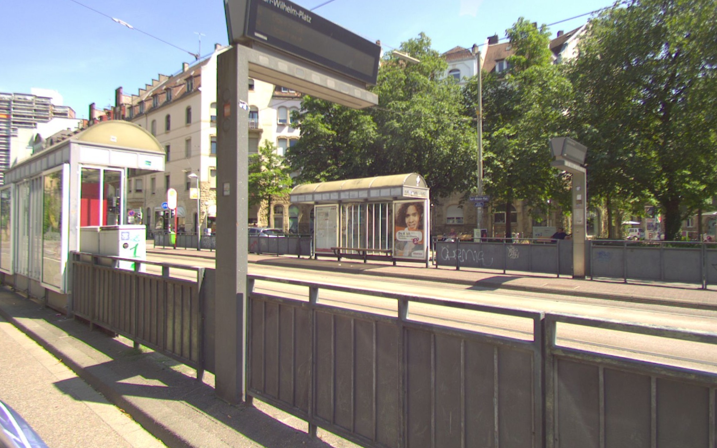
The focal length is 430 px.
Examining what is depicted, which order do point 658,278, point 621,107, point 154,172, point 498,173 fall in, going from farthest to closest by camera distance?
1. point 498,173
2. point 621,107
3. point 658,278
4. point 154,172

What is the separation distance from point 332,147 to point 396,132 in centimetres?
885

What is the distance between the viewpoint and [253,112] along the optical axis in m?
3.28

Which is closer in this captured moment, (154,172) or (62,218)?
(62,218)

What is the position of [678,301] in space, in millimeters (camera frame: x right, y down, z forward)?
(5757, 1351, 7775)

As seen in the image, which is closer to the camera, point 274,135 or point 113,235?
point 113,235

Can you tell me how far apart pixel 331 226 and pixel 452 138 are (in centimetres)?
1052

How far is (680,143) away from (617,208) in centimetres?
1958

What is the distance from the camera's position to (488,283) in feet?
33.1

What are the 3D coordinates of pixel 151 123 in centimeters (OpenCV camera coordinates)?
(-2549, -1201, 5175)

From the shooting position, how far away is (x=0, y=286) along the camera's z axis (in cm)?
962

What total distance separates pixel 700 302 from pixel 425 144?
17745 mm

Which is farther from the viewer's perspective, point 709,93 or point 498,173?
point 498,173

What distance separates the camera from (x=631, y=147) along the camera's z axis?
679 inches

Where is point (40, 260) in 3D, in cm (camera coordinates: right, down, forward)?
(-521, 58, 694)

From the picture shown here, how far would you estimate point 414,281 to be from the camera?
446 inches

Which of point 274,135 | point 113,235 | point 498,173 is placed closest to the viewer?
point 113,235

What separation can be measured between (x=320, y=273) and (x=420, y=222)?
3.52 m

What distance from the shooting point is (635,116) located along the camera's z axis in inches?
670

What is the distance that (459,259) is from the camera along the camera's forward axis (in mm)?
12663

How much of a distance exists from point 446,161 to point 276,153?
1057 inches

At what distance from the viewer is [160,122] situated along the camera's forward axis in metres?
50.0

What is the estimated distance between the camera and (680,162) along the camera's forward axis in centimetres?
1718
